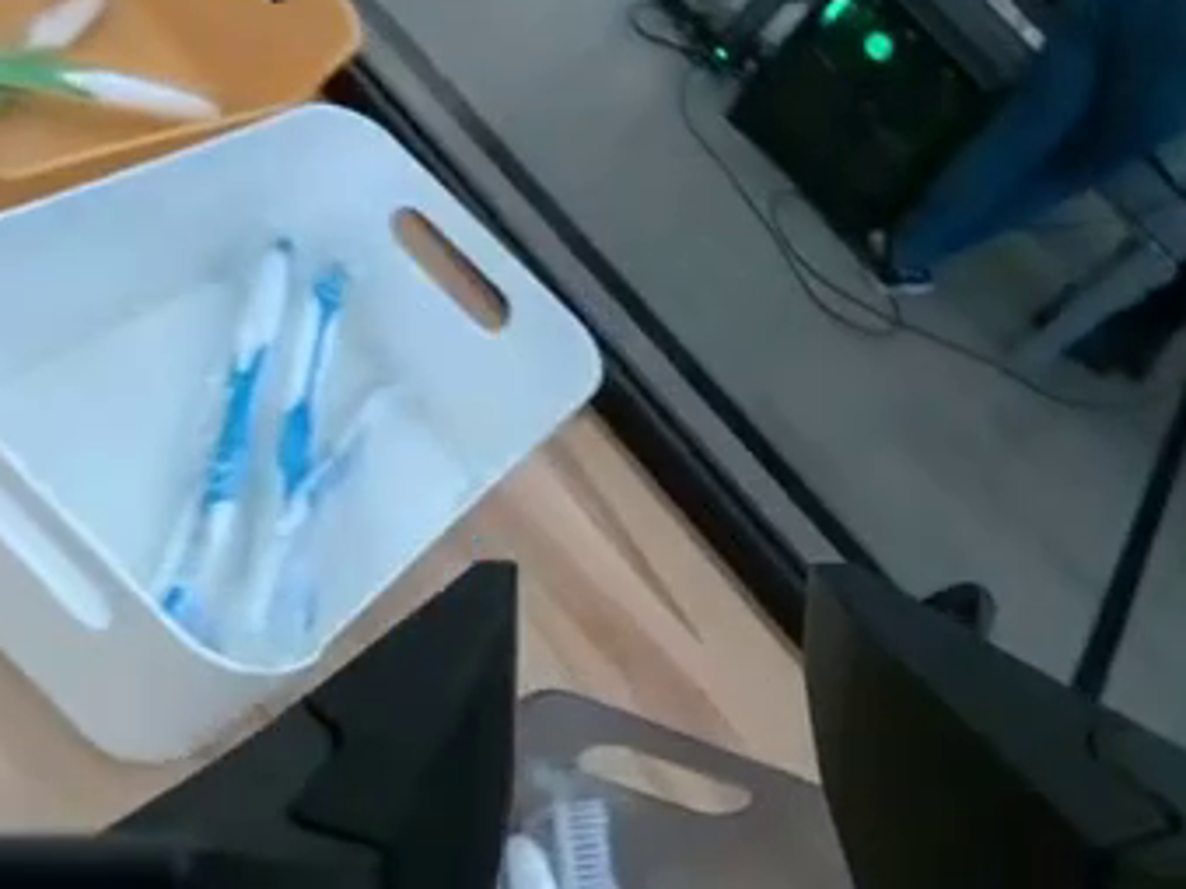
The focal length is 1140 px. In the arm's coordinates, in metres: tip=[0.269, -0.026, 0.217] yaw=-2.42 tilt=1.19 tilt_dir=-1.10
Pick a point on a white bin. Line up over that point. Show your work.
White bin: at (61, 306)
Going straight down, the gripper lands: below the picture
Gap right in the picture: about -0.067 m
Gap up in the picture: about 0.199 m
Picture right, in the arm's axes = (cos(yaw), sin(yaw)) = (cos(-2.42), sin(-2.42)) = (-0.751, -0.661)
Picture up, in the arm's axes = (-sin(yaw), cos(yaw)) = (0.661, -0.751)
Move = gap right * picture right + gap up * picture up = -0.067 * (-0.751, -0.661) + 0.199 * (0.661, -0.751) = (0.182, -0.105) m
Target = tip + move = (0.269, -0.026) + (0.182, -0.105) = (0.451, -0.131) m
Distance to move = sqrt(0.182^2 + (-0.105)^2) = 0.210 m
Lined up before moving (within 0.02 m)? 0.210 >= 0.02, so no
